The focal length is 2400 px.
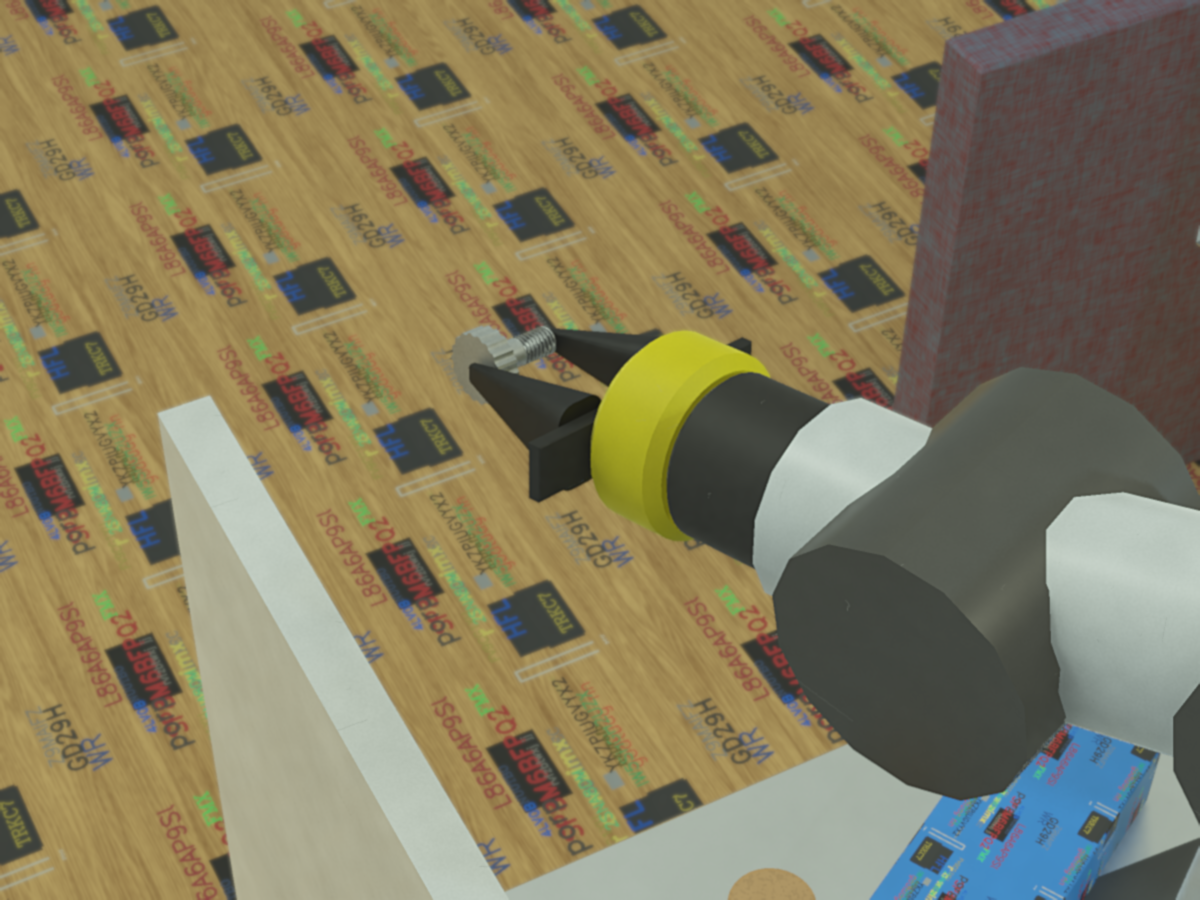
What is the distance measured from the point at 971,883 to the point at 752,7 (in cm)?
227.6

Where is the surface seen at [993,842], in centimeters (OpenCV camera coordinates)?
(18.5, 18.4, 112.7)

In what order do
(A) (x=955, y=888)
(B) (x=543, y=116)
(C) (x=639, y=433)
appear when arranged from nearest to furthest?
1. (C) (x=639, y=433)
2. (A) (x=955, y=888)
3. (B) (x=543, y=116)

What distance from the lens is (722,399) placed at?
32.45 inches

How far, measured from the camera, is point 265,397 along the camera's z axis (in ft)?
8.854

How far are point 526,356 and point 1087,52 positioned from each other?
1307 millimetres

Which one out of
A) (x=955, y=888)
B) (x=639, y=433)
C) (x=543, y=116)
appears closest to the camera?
(x=639, y=433)

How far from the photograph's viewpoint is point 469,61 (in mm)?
3147

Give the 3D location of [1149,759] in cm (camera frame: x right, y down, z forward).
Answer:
(26.6, 15.0, 116.3)

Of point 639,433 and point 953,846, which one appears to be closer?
point 639,433

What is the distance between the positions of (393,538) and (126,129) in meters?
0.793

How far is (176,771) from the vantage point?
233.2cm

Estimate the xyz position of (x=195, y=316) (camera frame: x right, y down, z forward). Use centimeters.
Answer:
(-47.1, -15.5, 279.2)

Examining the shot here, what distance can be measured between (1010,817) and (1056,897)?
4.8cm

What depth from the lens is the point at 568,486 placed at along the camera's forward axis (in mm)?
850

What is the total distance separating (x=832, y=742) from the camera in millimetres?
2368

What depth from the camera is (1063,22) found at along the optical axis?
6.882ft

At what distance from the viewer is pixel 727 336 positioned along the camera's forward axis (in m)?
2.781

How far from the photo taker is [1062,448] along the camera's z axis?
75.7cm

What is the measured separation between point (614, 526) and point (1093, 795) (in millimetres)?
1440

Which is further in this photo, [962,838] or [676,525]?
[962,838]

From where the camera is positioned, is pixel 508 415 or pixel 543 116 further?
pixel 543 116

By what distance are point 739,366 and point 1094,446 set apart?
14.0 cm
